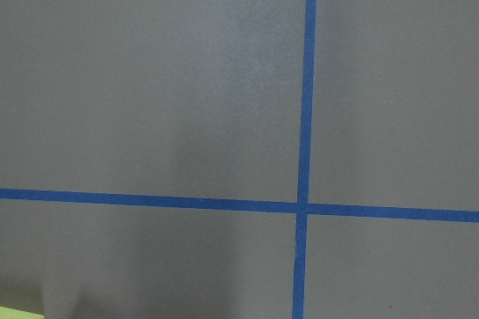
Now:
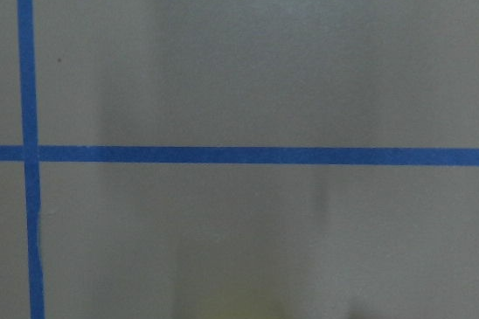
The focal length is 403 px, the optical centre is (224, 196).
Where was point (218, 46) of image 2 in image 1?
[17, 132]
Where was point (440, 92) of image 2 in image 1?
[137, 163]
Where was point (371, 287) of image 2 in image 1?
[95, 281]
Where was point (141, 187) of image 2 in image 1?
out of view
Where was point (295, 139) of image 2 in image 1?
[55, 186]
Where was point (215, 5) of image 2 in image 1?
[17, 110]
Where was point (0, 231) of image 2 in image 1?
out of view
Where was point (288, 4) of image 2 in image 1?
[56, 111]
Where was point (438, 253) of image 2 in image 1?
[134, 259]
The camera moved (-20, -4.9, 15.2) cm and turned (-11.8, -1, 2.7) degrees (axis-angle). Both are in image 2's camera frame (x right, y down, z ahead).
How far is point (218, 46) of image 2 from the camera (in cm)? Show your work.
Same point in image 1: (17, 132)
Lens distortion: small
With the camera's turn undone = (17, 132) rotated by (11.8, 1, -2.7) degrees = (10, 54)
Parallax in x = 10 - 218 = -208 px
Pixels from centre = 10 - 224 = -214 px
Depth = (focal length × move right - pixels from centre × move ahead) / parallax = (403 × (-20) - (-214) × 15.2) / (-208) = (-8060 - (-3252.8)) / (-208) = -4807.2 / (-208) = 23.1 cm
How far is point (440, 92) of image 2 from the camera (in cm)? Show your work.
Same point in image 1: (137, 163)
Lens distortion: small
With the camera's turn undone = (137, 163) rotated by (11.8, 1, -2.7) degrees = (138, 81)
Parallax in x = 138 - 440 = -302 px
Pixels from centre = 138 - 224 = -86 px
Depth = (focal length × move right - pixels from centre × move ahead) / parallax = (403 × (-20) - (-86) × 15.2) / (-302) = (-8060 - (-1307.2)) / (-302) = -6752.8 / (-302) = 22.4 cm
